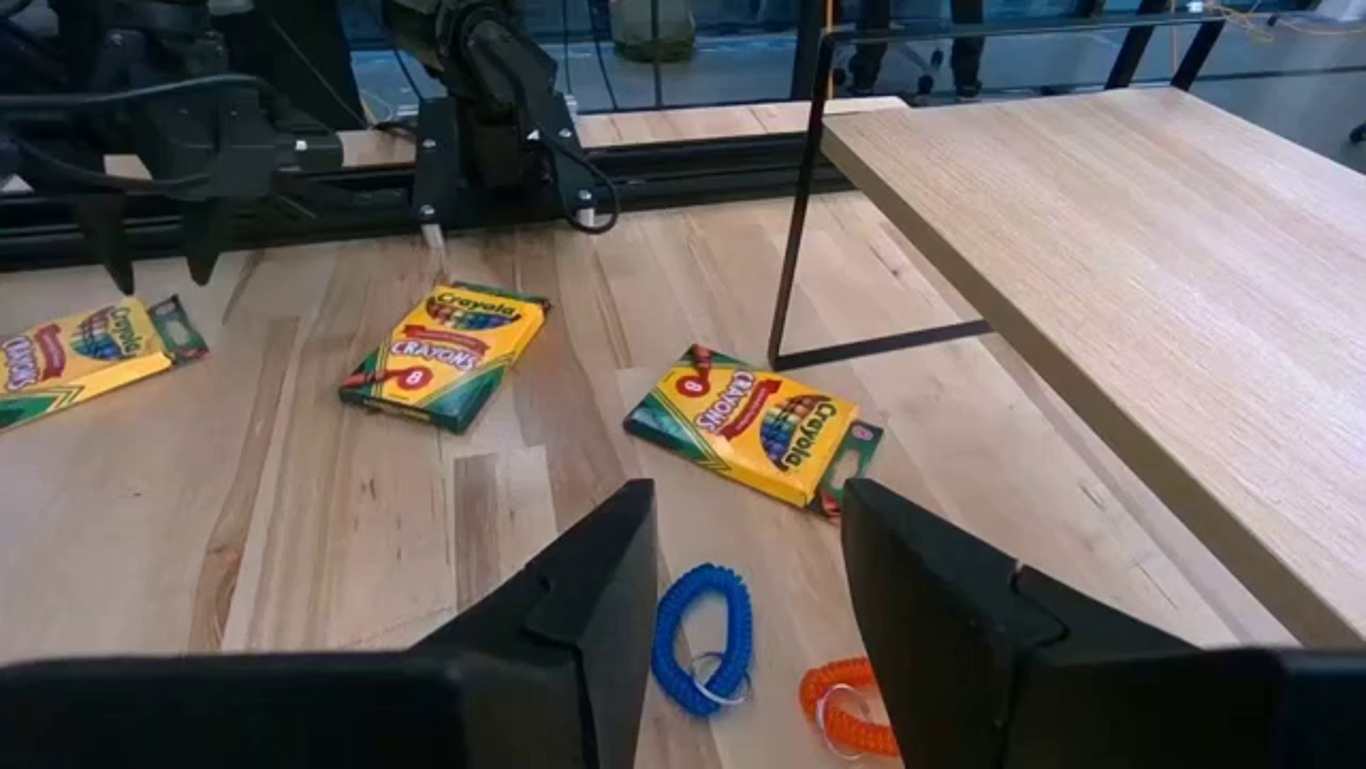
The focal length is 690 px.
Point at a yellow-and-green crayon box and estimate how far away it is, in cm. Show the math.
Position in the image: (737, 417)
Edge pixels: (660, 385), (865, 471)
Size in the image = sqrt((865 - 660)^2 + (471 - 385)^2) = 222 px
Physical size: about 11.3 cm
Distance = focal length * physical size / size in the image = 690 * 11.3 / 222 = 35.1 cm
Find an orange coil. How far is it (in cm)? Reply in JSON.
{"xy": [869, 738], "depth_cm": 24.1}
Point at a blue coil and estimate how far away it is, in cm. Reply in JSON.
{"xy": [709, 577], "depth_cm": 28.7}
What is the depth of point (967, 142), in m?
0.288
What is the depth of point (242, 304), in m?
0.420
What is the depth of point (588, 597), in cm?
6.7
